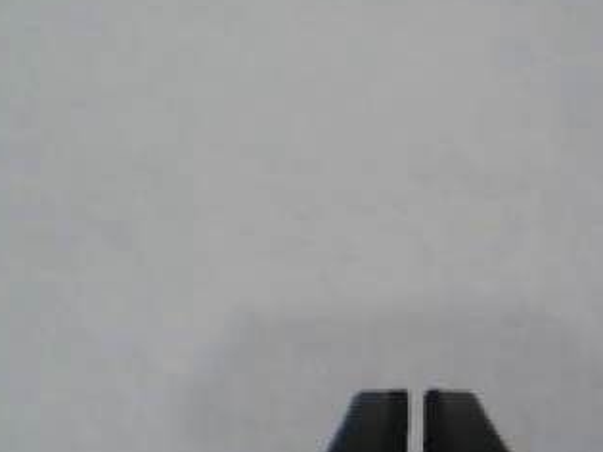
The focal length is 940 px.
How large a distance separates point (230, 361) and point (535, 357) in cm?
8.6

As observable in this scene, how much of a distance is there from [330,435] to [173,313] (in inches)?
2.28

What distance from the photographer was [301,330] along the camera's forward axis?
270 millimetres

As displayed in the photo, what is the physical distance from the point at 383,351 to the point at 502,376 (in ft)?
0.112

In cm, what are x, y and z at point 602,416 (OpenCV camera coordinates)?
(8.2, 5.3, 25.4)

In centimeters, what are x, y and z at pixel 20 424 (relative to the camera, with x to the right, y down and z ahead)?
(-6.9, 4.9, 24.7)

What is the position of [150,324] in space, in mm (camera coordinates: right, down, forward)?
(-41, 27, 269)

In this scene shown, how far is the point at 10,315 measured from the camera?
0.883 feet

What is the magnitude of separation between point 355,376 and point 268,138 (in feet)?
0.317

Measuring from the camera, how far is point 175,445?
0.245 m

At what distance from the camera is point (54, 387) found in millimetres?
255

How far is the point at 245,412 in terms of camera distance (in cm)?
25.2

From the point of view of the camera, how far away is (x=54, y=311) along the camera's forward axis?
0.271 meters

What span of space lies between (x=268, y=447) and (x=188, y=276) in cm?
6.0

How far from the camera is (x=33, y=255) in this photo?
28.3 cm

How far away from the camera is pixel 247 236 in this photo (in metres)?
0.292

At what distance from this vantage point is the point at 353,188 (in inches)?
12.10

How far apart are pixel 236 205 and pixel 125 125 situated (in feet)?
0.167
